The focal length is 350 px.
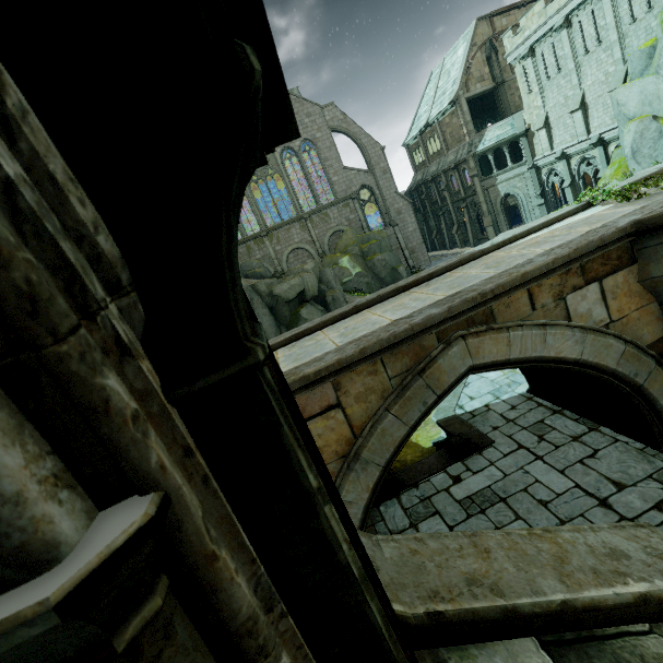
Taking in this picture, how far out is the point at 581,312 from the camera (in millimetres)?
6709

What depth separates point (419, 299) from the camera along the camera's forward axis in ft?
26.8

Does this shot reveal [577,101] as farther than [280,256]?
No

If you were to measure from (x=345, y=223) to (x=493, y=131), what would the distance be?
1643 centimetres

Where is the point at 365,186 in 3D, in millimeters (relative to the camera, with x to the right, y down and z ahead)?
(3740, -16095, 38285)

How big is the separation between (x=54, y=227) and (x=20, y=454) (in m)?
0.33

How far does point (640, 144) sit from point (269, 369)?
30.2 meters

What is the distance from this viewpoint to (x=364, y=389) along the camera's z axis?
241 inches

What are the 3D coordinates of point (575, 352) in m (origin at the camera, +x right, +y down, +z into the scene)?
(4.58, 0.38, 6.66)

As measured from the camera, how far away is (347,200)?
37946 millimetres

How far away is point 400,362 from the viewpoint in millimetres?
6156

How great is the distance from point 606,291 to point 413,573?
7059 millimetres

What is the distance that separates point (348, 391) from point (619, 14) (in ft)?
105

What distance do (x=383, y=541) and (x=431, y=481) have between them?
8.09 m

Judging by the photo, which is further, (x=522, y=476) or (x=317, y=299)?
(x=317, y=299)

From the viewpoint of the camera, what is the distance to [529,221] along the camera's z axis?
34.2 metres

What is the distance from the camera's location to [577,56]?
25.2m

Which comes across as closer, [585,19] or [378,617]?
[378,617]

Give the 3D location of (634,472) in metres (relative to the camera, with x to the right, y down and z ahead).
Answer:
(6.36, 2.95, 7.52)

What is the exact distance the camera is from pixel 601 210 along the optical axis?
9.40 meters

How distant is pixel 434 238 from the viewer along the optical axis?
4620 cm

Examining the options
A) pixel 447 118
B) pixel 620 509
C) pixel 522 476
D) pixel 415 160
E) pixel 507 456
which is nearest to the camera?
pixel 620 509

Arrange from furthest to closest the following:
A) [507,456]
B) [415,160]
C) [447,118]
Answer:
[415,160]
[447,118]
[507,456]
